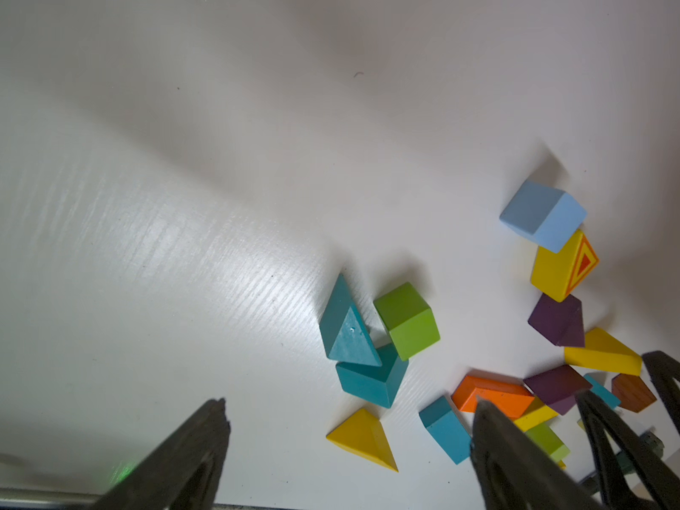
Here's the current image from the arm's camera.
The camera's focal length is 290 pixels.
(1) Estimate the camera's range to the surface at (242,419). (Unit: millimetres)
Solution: Approximately 214 millimetres
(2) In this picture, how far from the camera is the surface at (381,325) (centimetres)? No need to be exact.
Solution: Approximately 21 centimetres
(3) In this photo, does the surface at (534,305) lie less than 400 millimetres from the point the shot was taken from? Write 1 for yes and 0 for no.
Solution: 1
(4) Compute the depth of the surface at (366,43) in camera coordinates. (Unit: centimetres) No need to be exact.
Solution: Approximately 13 centimetres
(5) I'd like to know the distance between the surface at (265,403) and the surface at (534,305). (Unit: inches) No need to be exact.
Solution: Approximately 9 inches
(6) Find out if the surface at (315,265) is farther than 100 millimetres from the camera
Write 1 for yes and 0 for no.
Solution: 1
